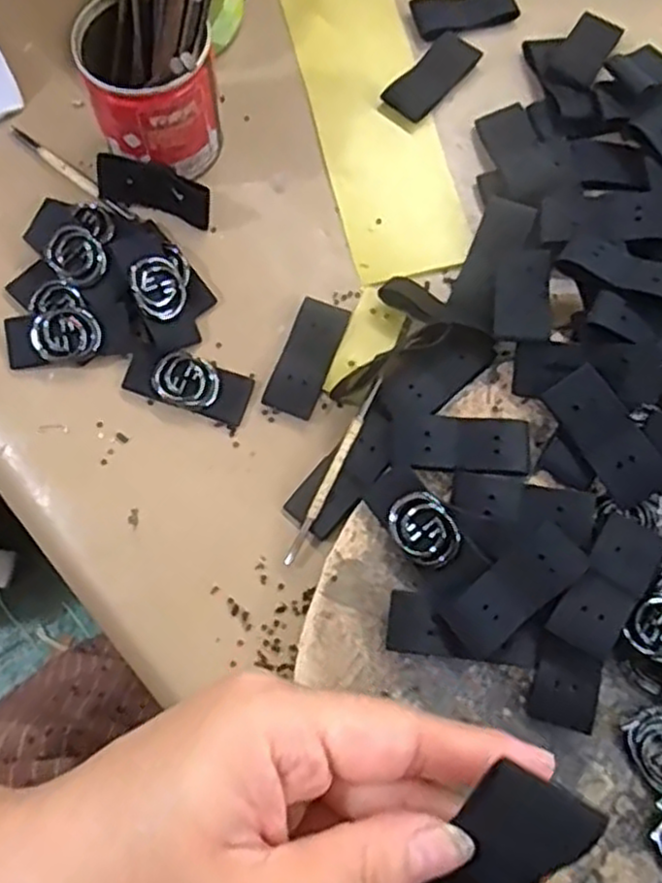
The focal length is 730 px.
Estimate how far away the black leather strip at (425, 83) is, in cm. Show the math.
Edge pixels: (466, 41), (396, 112)
Physical span ≈ 5.6 cm
Span in the image = √((466 - 396)² + (112 - 41)²) = 100 px
Distance = focal length · physical span / span in the image = 730 · 5.6 / 100 = 40.9 cm
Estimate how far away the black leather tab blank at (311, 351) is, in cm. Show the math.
Edge pixels: (326, 303), (283, 412)
Physical span ≈ 5.9 cm
Span in the image = √((326 - 283)² + (412 - 303)²) = 117 px
Distance = focal length · physical span / span in the image = 730 · 5.9 / 117 = 36.8 cm
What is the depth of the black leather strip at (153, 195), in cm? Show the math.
Edge pixels: (96, 170), (210, 207)
Physical span ≈ 6.1 cm
Span in the image = √((210 - 96)² + (207 - 170)²) = 120 px
Distance = focal length · physical span / span in the image = 730 · 6.1 / 120 = 37.1 cm
